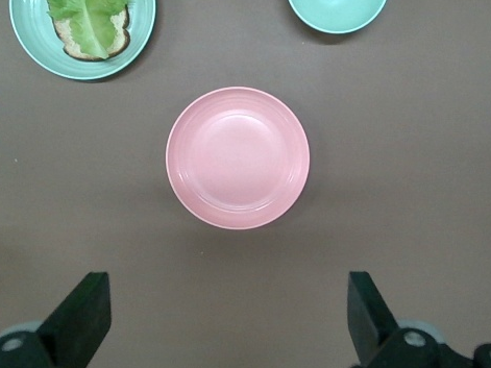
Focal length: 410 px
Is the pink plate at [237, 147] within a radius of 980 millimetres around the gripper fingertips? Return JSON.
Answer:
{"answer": true}
